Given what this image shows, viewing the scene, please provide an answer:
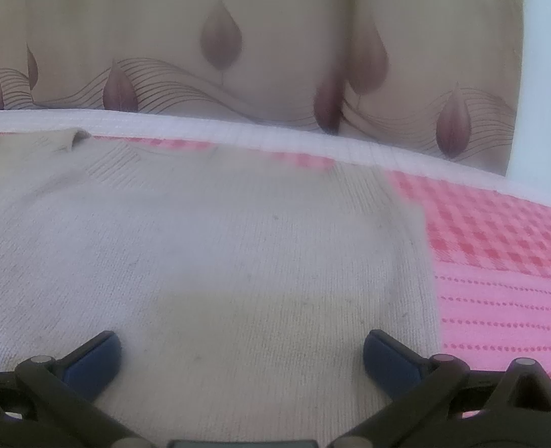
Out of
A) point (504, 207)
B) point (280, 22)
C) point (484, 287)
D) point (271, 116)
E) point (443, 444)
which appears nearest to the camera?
point (443, 444)

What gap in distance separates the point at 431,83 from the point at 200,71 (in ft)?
0.930

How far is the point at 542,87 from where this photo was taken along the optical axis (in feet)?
1.288

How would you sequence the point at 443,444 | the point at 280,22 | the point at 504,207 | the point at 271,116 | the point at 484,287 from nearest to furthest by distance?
the point at 443,444
the point at 484,287
the point at 504,207
the point at 280,22
the point at 271,116

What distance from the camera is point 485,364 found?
17.0cm

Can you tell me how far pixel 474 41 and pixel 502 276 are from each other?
11.83 inches

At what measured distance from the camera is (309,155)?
1.271 feet

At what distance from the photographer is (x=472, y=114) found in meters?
0.426

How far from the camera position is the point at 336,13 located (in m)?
0.388

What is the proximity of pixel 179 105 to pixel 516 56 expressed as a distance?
1.463 feet

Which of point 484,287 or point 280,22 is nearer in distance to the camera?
point 484,287

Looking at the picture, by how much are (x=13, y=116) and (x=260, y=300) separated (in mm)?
485

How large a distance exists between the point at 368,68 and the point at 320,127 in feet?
0.338

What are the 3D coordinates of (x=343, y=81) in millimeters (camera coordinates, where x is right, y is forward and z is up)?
(84, 428, 172)

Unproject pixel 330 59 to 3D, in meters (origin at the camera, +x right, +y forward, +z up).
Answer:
(0.069, 0.418, 0.196)

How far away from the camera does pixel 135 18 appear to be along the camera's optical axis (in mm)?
401

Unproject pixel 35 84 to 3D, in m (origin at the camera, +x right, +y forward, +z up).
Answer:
(-0.334, 0.426, 0.203)

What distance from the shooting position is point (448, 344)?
182 mm

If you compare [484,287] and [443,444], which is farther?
[484,287]

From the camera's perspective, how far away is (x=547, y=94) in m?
0.396

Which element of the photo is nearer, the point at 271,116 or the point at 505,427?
the point at 505,427

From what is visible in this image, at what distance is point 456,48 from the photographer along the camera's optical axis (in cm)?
38.0

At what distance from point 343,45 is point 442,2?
0.135 metres
